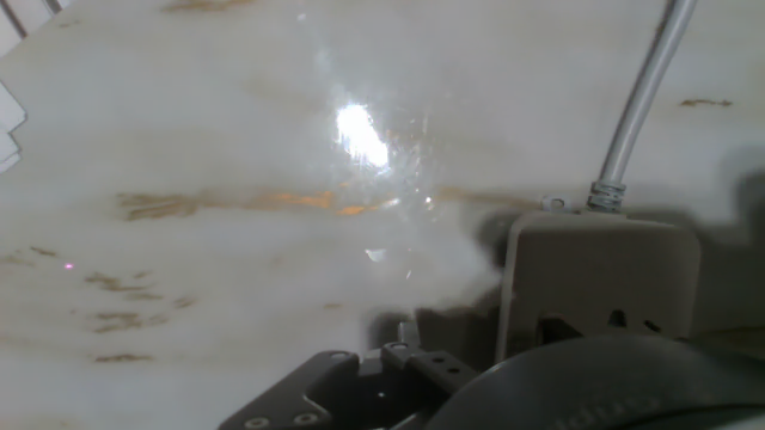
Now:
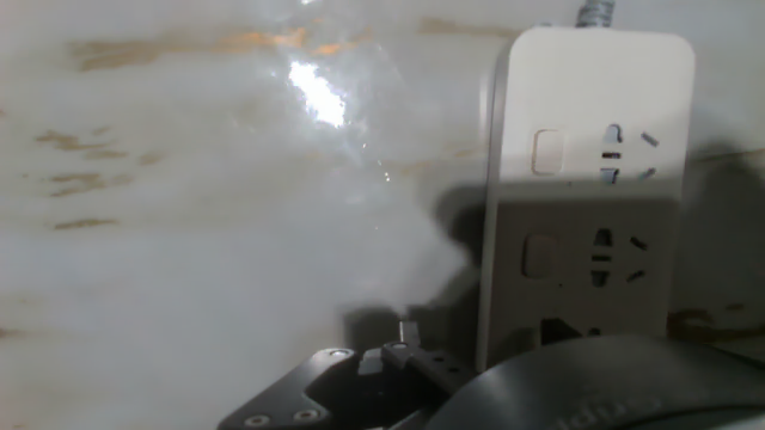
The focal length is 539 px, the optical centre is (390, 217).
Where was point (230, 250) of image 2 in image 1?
[251, 390]
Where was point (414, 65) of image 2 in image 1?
[432, 228]
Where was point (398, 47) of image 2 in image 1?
[418, 211]
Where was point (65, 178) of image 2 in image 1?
[107, 316]
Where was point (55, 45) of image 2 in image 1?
[108, 197]
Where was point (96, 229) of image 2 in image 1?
[131, 364]
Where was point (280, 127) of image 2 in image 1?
[304, 278]
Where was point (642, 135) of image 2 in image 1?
[648, 321]
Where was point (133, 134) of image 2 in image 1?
[171, 279]
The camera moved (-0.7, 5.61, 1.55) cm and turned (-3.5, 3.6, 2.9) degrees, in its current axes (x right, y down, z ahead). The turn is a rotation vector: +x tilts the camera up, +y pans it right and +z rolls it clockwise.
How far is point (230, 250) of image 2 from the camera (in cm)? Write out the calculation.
In image 1: (251, 390)
Lens distortion: small
Corrected for the turn = (251, 390) rotated by (3.5, -3.6, -2.9) degrees = (225, 365)
Disparity in y = 365 - 250 = 115 px
Pixels from centre = 365 - 217 = 148 px
Depth = (focal length * move down - pixels from centre * move ahead) / disparity = (539 * 5.61 - 148 * 1.55) / 115 = (3023.79 - 229.4) / 115 = 2794.39 / 115 = 24.3 cm
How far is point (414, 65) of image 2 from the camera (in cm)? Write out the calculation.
In image 1: (432, 228)
Lens distortion: small
Corrected for the turn = (432, 228) rotated by (3.5, -3.6, -2.9) degrees = (398, 194)
Disparity in y = 194 - 65 = 129 px
Pixels from centre = 194 - 217 = -23 px
Depth = (focal length * move down - pixels from centre * move ahead) / disparity = (539 * 5.61 - (-23) * 1.55) / 129 = (3023.79 - (-35.65)) / 129 = 3059.44 / 129 = 23.7 cm
